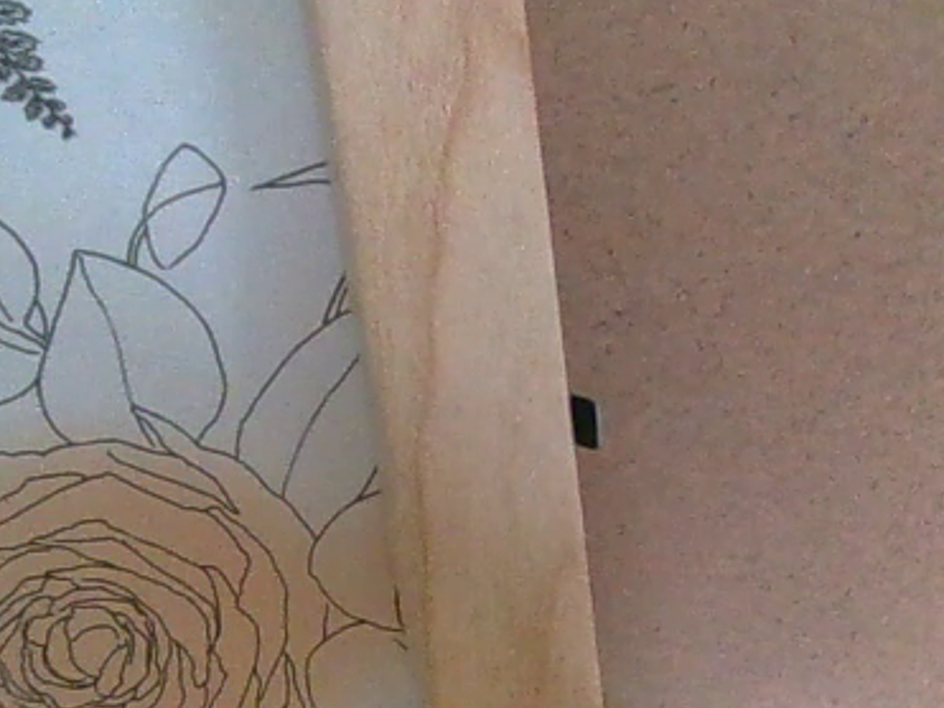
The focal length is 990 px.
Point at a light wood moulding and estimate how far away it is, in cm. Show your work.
Position in the image: (454, 370)
Edges: (381, 414), (565, 387)
Size in pixels = √((565 − 381)² + (414 − 387)²) = 186 px
Physical size ≈ 1.6 cm
Distance = focal length × physical size / size in pixels = 990 × 1.6 / 186 = 8.5 cm
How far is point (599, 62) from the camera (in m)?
0.088
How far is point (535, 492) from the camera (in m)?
0.086
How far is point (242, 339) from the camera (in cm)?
8.7
